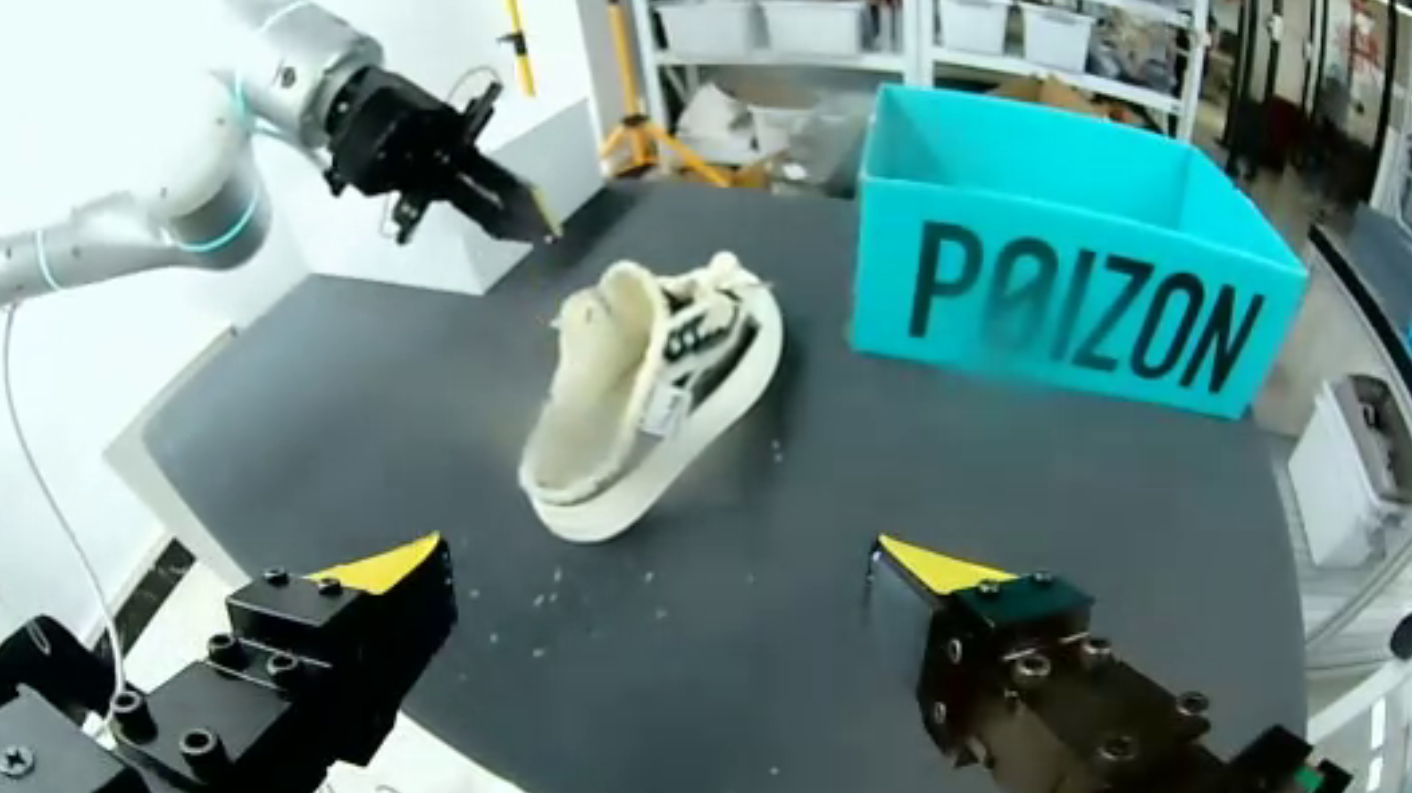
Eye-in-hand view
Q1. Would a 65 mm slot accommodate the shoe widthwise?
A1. nope

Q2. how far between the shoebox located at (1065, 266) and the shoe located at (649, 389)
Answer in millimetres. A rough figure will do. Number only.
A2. 303

